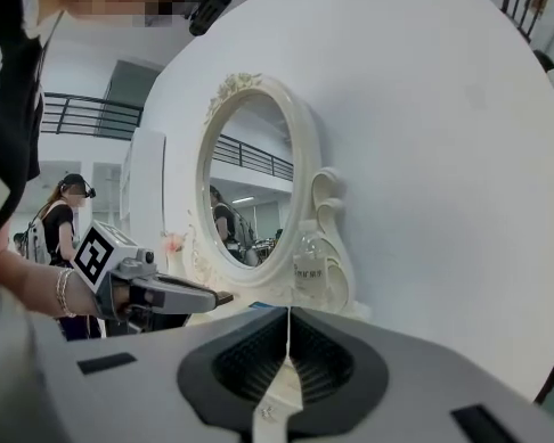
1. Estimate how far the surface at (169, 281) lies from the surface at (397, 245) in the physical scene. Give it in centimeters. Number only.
40.0
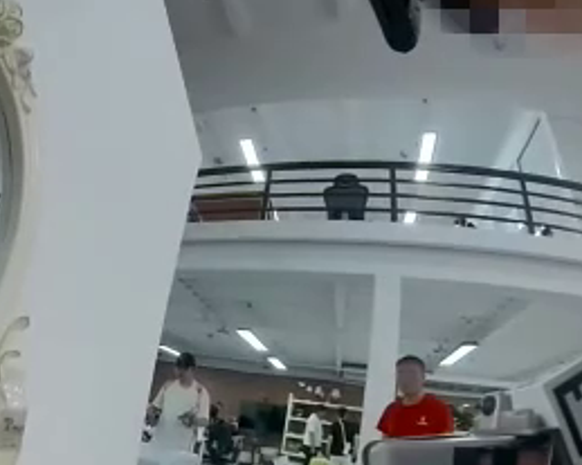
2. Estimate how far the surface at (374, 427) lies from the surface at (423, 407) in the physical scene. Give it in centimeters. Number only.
58.6
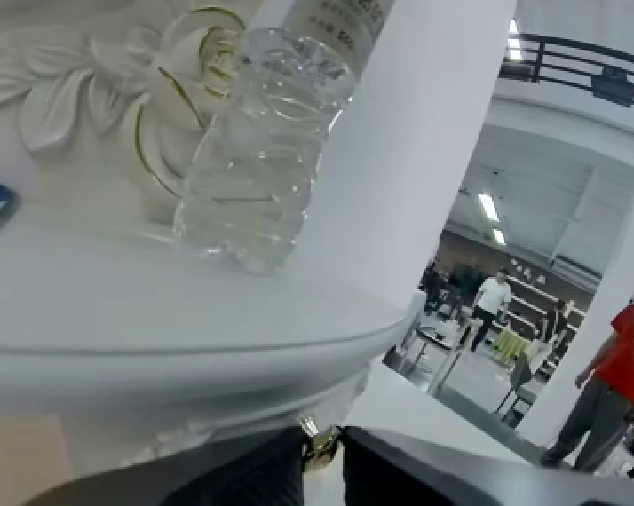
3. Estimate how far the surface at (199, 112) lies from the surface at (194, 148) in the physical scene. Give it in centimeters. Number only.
2.0
